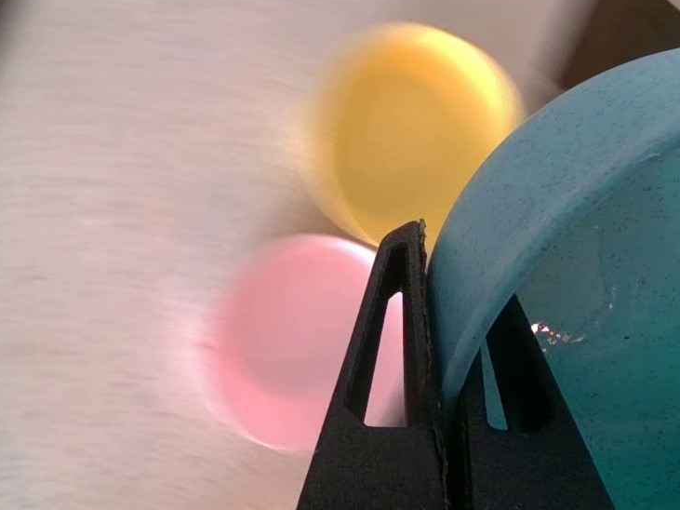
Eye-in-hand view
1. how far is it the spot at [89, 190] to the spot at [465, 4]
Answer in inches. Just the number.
9.7
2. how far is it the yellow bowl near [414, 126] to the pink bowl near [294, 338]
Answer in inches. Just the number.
5.8
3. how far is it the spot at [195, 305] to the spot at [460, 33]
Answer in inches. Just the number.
9.1
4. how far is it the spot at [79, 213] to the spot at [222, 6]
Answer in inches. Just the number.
5.2
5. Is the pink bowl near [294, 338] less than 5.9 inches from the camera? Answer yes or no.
No.
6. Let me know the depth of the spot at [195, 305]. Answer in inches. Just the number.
13.5
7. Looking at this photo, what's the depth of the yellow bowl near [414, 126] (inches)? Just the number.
14.4
